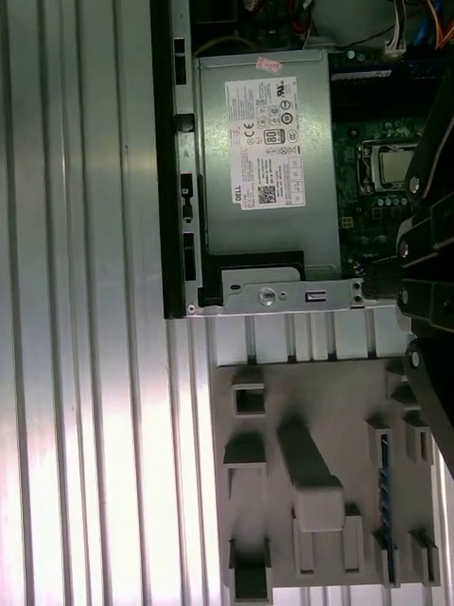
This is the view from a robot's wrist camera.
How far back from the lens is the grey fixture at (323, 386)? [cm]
Around 36.7 cm
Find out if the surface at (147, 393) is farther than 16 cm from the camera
Yes
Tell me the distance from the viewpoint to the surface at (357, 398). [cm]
Around 36.5 cm
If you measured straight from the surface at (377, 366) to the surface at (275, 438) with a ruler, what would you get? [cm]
Around 12.3 cm
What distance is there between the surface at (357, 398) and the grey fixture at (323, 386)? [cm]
Around 3.5 cm
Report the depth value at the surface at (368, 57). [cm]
Around 35.5 cm
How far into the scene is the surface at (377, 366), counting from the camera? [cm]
Around 36.5 cm
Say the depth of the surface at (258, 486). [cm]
Around 36.7 cm
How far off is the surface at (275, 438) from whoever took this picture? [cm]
Around 36.7 cm
